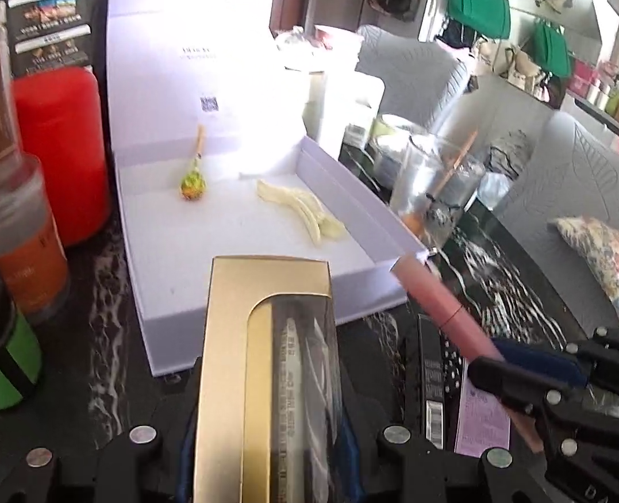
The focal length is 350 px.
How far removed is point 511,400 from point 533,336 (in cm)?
23.8

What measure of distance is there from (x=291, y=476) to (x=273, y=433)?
0.46 inches

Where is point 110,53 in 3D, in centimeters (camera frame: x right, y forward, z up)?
(-22.4, 32.0, 24.0)

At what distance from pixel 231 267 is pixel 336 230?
25.3cm

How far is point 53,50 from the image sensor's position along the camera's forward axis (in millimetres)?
245

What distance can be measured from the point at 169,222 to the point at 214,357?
267 mm

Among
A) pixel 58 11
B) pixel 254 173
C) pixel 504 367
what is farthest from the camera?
pixel 254 173

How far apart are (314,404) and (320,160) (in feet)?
1.104

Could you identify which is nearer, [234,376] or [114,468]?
[114,468]

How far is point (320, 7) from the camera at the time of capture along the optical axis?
296.3 centimetres

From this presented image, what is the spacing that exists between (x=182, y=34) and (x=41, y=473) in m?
0.467

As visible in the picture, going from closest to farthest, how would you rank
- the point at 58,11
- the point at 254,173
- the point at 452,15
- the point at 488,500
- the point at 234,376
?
the point at 488,500 → the point at 234,376 → the point at 58,11 → the point at 254,173 → the point at 452,15

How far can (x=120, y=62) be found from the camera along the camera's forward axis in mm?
323

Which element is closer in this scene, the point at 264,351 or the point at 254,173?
the point at 264,351

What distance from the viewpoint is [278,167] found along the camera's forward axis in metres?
0.419

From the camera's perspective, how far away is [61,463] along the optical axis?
57 millimetres

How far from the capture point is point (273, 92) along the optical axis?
0.400m

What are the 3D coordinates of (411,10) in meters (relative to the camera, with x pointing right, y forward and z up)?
(0.675, 1.744, 1.485)

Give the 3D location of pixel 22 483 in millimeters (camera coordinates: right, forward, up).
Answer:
(-59, 43, -49)

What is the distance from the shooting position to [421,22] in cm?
165.4

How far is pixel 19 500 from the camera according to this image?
4.0 centimetres

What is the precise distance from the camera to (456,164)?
351 millimetres

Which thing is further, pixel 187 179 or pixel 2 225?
pixel 187 179
